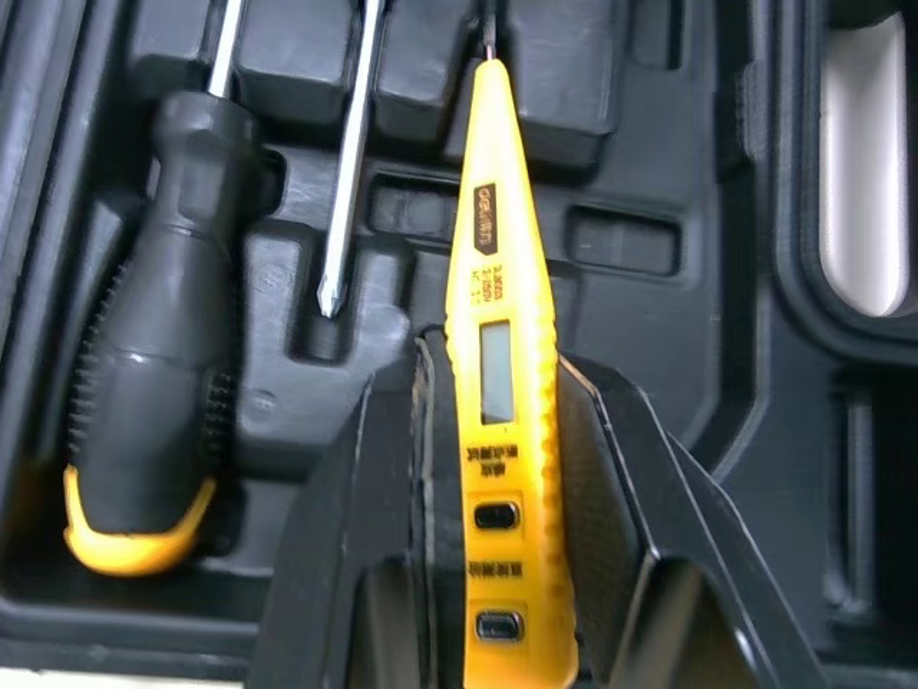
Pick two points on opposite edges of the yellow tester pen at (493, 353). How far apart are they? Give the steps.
Actual span ≈ 1.7 cm
Edges: (449, 356), (555, 351)
Span in pixels = √((555 − 449)² + (356 − 351)²) = 106 px
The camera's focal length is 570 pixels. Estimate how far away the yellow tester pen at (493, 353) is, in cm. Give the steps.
Depth = focal length × actual span ÷ span in pixels = 570 × 1.7 ÷ 106 = 9.1 cm
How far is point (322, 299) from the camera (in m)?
0.101
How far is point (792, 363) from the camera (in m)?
0.104
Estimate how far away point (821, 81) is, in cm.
11.0
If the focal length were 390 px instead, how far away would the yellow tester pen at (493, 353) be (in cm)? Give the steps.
Depth = focal length × actual span ÷ span in pixels = 390 × 1.7 ÷ 106 = 6.3 cm
